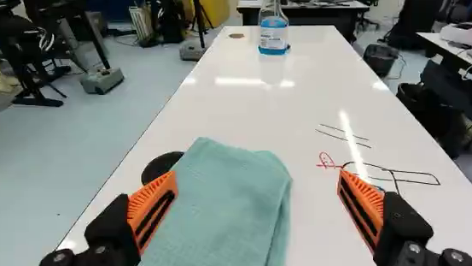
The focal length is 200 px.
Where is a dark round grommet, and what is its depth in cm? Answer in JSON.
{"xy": [159, 167], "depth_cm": 32.8}
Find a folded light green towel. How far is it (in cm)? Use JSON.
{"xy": [221, 234], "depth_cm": 24.4}
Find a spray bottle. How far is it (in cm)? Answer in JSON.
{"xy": [272, 26], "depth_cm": 70.8}
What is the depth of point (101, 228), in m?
0.105
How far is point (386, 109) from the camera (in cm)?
49.2
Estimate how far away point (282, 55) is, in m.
0.779
